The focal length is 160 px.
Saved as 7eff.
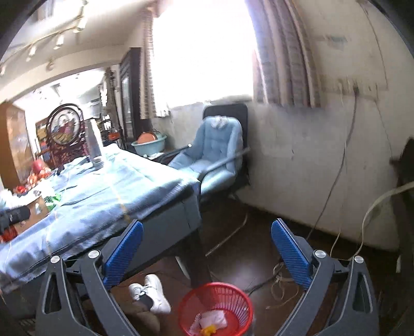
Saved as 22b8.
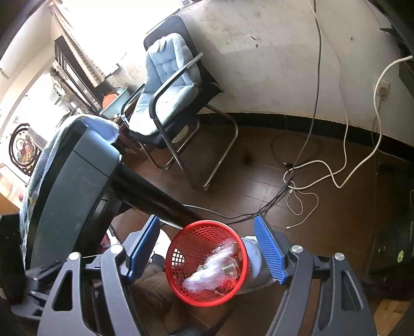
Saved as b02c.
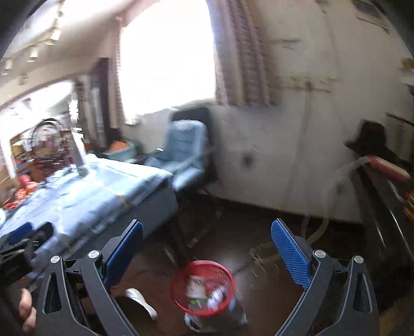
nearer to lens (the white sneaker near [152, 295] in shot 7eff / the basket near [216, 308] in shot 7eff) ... the basket
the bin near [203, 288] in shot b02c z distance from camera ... 19 inches
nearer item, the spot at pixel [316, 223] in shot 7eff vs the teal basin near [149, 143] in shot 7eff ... the spot at pixel [316, 223] in shot 7eff
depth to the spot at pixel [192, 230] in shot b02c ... 49 inches
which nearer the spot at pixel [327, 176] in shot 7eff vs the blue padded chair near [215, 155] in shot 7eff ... the spot at pixel [327, 176] in shot 7eff
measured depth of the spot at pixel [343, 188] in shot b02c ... 29 inches
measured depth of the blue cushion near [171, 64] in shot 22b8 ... 28 inches
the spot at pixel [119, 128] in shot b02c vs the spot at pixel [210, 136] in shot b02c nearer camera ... the spot at pixel [210, 136] in shot b02c
